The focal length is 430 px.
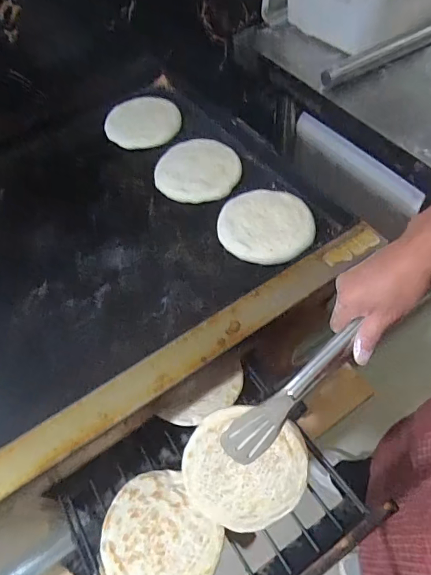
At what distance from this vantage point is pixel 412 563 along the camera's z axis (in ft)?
1.707

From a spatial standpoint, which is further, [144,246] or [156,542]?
[144,246]

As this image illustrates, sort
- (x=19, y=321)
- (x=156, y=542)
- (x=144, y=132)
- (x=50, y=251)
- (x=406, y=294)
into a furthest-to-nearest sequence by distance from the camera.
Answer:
(x=144, y=132)
(x=50, y=251)
(x=19, y=321)
(x=156, y=542)
(x=406, y=294)

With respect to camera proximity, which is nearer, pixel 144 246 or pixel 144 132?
pixel 144 246

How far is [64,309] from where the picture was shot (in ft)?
1.761

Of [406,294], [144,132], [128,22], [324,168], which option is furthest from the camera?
[324,168]

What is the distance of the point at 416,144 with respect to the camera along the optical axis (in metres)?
0.674

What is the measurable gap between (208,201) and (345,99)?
333 mm

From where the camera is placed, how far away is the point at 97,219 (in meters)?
0.608

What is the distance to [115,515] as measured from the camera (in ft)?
1.508

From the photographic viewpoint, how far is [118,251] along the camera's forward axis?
1.903 feet

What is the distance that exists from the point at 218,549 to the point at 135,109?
646 millimetres

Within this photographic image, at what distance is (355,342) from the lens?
42.5 cm

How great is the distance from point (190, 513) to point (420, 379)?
43.95 inches

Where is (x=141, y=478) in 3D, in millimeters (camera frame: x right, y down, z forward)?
(-82, 211, 480)

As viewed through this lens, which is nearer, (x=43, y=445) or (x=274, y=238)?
(x=43, y=445)

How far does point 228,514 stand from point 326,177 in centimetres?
84.4

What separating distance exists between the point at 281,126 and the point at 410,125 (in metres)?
0.440

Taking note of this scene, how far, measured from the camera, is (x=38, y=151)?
0.694 m

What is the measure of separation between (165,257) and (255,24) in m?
0.626

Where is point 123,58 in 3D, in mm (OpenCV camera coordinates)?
(-171, -423, 804)

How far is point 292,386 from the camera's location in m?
0.435

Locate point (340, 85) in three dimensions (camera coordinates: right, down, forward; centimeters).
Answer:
(22.3, -36.0, 77.6)
